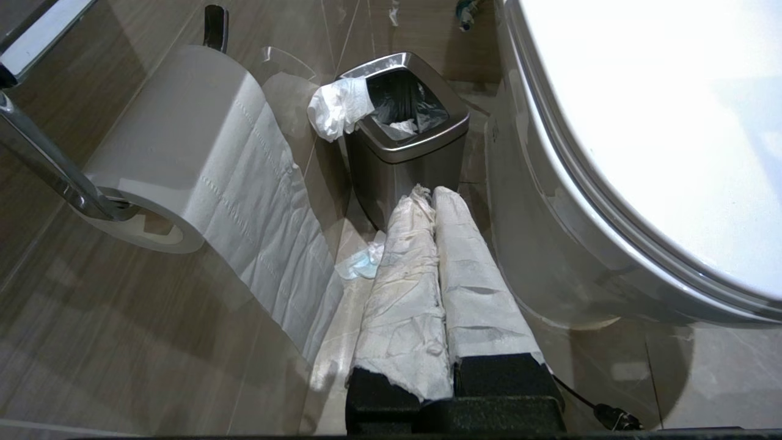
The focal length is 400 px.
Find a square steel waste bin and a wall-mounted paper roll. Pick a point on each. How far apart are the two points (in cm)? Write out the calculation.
Square steel waste bin: pixel (394, 162), depth ≈ 63.9 cm
Wall-mounted paper roll: pixel (193, 159), depth ≈ 18.5 cm
Difference across the image ≈ 12.0 cm
Depth difference = 63.9 - 18.5 = 45.4 cm
Total distance = √(difference across the image² + depth difference²) = √(12.0² + 45.4²) = 47.0 cm
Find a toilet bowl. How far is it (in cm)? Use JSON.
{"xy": [633, 126], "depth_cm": 39.8}
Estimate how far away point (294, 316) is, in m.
0.331
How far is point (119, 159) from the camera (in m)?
0.169
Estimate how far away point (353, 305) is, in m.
0.790
